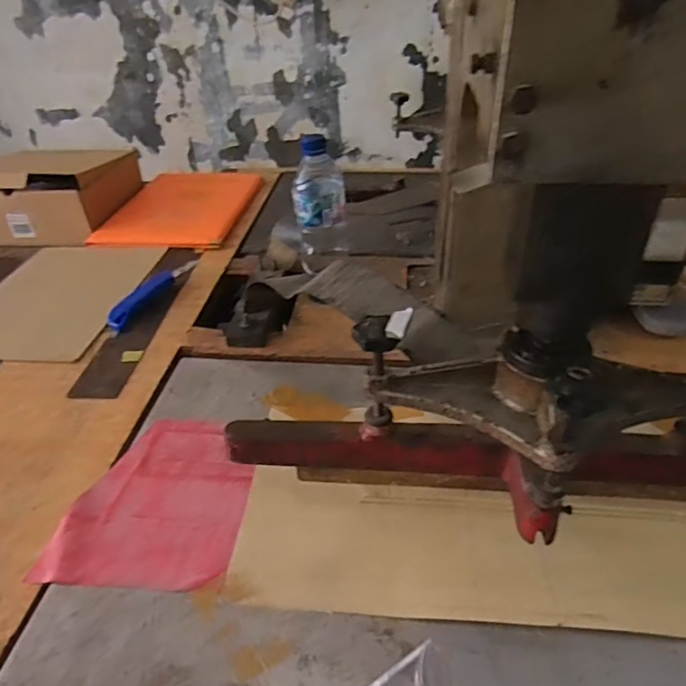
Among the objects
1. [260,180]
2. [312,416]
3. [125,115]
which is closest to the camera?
[312,416]

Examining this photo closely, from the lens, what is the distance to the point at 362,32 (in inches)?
60.86

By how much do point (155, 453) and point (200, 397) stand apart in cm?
9.2

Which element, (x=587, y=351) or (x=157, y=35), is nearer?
(x=587, y=351)

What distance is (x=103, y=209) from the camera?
3.437 ft

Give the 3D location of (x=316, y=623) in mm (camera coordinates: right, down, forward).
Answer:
(-20, 211, 417)

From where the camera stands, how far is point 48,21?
5.443 feet

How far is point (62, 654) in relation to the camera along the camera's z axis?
40.6 centimetres

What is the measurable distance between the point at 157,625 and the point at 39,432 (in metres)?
0.285

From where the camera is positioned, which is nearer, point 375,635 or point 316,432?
point 375,635

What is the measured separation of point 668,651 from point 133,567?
411 millimetres

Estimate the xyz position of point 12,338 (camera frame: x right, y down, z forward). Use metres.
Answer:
(-0.456, -0.006, 0.764)

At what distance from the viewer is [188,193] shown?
1163 millimetres

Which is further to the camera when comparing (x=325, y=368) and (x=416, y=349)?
(x=325, y=368)

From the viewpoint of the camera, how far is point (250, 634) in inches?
16.25

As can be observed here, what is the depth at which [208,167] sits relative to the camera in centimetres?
182.7

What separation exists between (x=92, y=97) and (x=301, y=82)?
2.274 ft

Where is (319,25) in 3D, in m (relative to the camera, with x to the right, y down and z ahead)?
(-0.067, -0.891, 1.554)

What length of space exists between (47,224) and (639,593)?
104.5 centimetres

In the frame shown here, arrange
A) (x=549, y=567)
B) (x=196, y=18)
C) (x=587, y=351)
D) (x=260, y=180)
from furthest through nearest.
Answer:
1. (x=196, y=18)
2. (x=260, y=180)
3. (x=549, y=567)
4. (x=587, y=351)

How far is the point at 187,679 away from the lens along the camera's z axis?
39.0 centimetres

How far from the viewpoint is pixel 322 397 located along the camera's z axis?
0.625 meters

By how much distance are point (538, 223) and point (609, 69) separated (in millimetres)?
83
